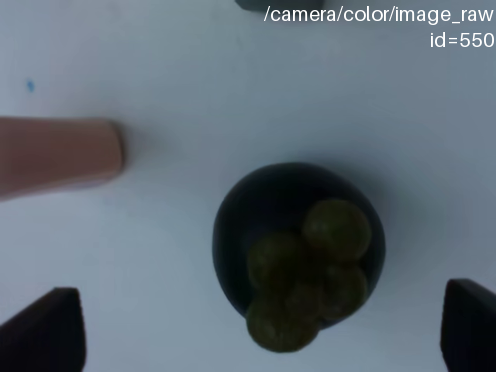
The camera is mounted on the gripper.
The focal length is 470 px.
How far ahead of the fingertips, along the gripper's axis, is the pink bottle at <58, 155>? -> About 6.1 centimetres.
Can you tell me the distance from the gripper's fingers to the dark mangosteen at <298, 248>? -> About 3.1 centimetres.
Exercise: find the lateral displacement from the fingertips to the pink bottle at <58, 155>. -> Left 6.8 centimetres.
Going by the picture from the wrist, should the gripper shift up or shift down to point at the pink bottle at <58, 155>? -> Up.
